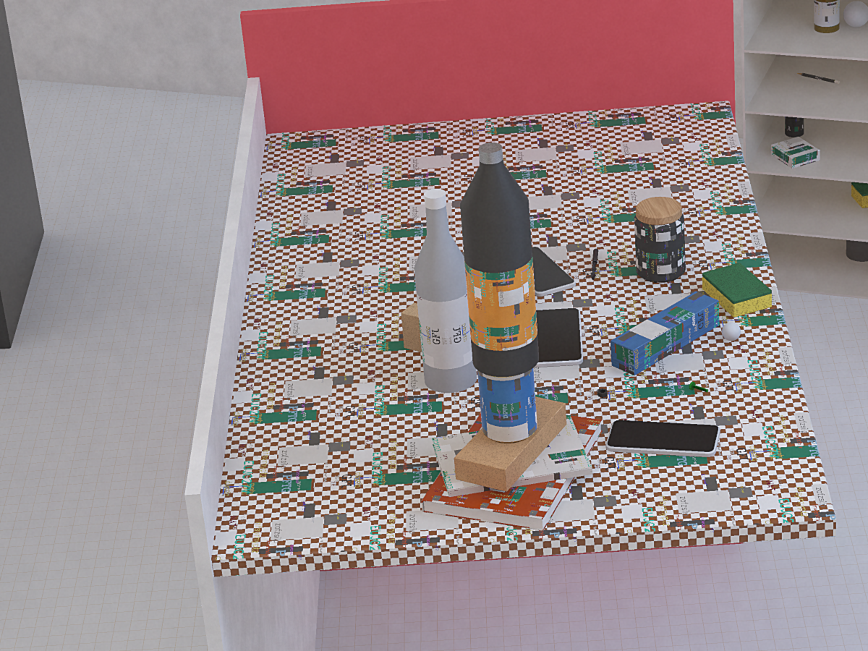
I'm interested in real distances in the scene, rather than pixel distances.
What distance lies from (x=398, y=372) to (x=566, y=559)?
4.202 feet

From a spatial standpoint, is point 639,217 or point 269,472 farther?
point 639,217

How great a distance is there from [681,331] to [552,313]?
215mm

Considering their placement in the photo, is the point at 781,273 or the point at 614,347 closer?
the point at 614,347

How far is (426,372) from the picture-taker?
3.545 metres

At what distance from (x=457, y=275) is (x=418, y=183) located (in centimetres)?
70.0

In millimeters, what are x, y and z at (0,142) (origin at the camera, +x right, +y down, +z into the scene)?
(-1001, -422, 5706)

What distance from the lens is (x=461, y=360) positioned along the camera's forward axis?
3518mm

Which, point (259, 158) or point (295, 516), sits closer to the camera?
point (295, 516)

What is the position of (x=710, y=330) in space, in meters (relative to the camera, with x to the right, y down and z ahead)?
(0.407, 0.007, 3.634)

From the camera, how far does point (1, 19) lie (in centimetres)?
581.9

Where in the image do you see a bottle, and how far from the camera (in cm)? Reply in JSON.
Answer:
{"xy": [443, 304], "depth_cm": 346.7}

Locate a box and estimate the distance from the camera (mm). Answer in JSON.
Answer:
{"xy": [509, 458], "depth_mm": 3259}

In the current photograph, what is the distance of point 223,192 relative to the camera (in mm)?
6290

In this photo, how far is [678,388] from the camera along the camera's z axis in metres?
3.503

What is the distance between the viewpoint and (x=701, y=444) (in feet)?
11.012

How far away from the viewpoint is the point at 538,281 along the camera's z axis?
12.425 ft

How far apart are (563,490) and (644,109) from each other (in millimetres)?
1203

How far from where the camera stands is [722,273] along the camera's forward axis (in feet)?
12.213
